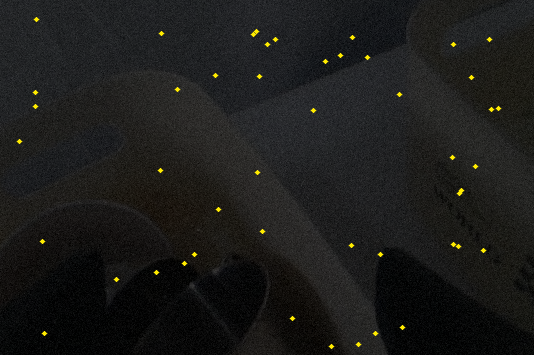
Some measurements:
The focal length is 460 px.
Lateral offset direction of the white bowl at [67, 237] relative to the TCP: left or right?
left

